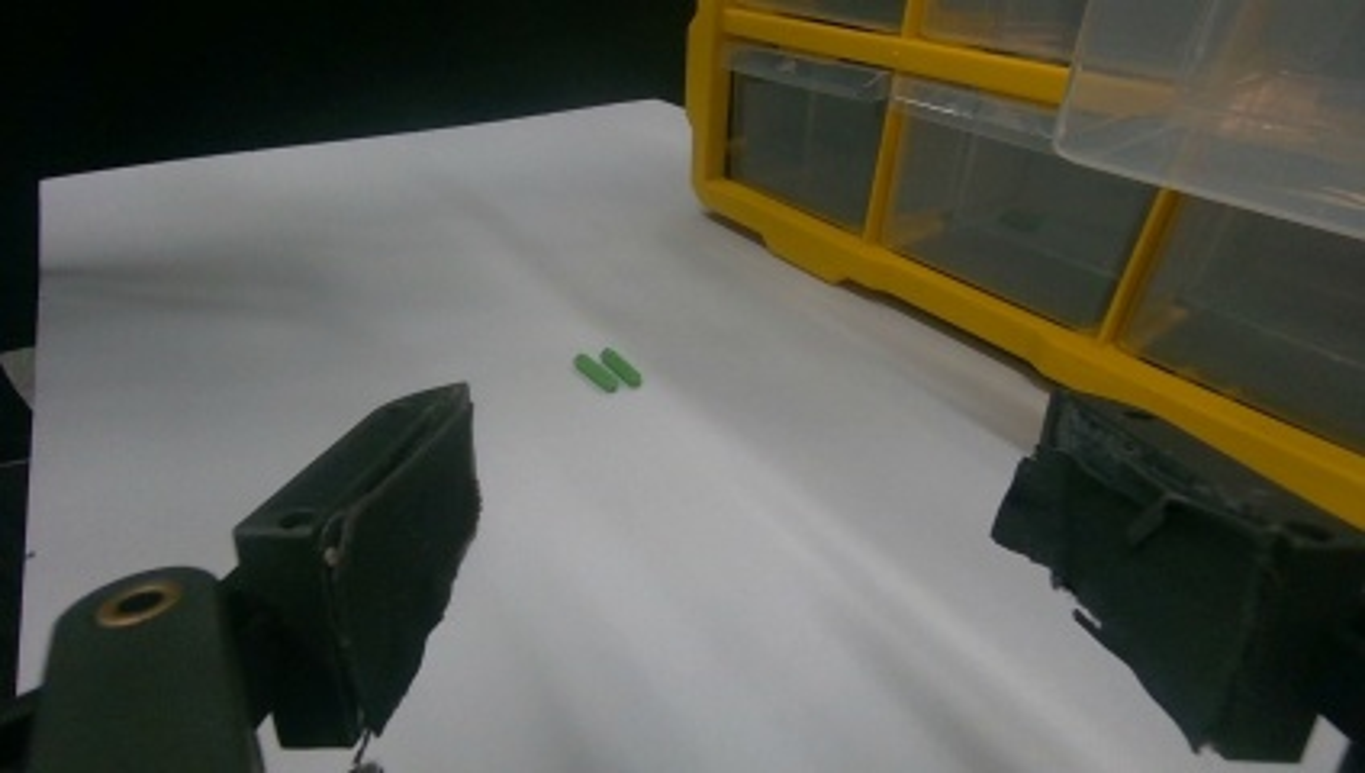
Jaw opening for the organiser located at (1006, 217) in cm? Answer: 10.8
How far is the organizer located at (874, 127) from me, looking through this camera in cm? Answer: 33.2
